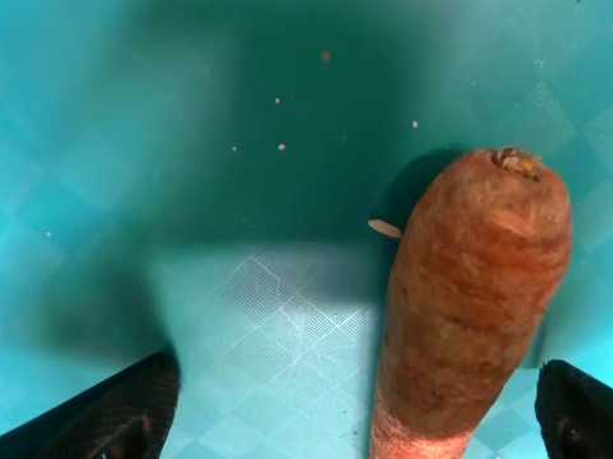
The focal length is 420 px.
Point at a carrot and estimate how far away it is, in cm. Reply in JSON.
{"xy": [484, 251], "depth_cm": 5.6}
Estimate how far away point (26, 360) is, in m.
0.092
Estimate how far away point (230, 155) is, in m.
0.075
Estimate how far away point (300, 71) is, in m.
0.070
